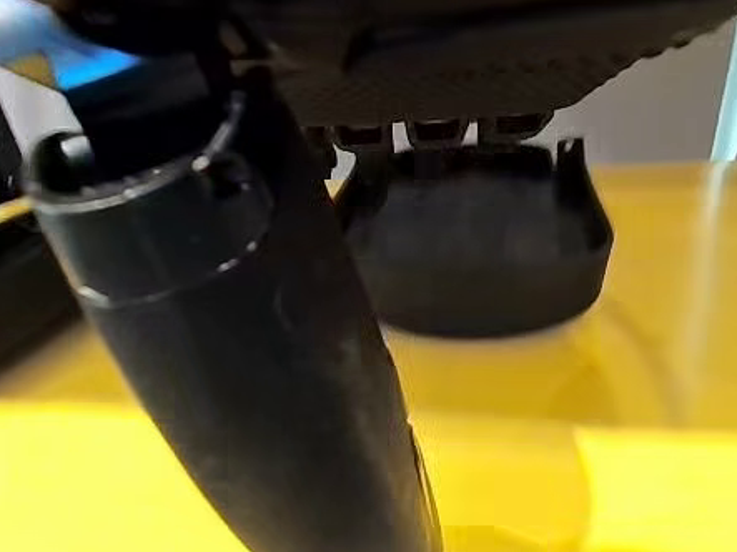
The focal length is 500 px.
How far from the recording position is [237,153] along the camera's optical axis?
0.168 ft

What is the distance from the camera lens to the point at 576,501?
0.138 meters

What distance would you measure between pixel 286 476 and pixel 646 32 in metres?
0.067

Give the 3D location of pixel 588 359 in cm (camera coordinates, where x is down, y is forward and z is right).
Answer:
(3.0, 17.2, 7.8)

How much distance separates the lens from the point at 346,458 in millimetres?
65

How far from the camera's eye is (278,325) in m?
0.055

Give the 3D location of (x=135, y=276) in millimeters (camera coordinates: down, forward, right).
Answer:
(0, 49, -23)

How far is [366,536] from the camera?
0.072 metres

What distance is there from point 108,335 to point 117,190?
16mm

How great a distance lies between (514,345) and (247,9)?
0.151 meters

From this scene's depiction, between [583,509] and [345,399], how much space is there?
0.111 metres

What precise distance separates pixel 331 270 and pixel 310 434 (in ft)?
0.067

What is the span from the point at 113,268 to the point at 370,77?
39mm

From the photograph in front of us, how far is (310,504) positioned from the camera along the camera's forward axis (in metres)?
0.065

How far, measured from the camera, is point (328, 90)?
0.233 feet

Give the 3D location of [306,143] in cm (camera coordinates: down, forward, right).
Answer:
(-1.6, 6.2, -0.7)

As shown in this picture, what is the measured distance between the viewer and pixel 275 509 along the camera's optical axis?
6.4 cm

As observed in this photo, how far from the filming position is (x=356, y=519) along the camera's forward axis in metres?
0.070
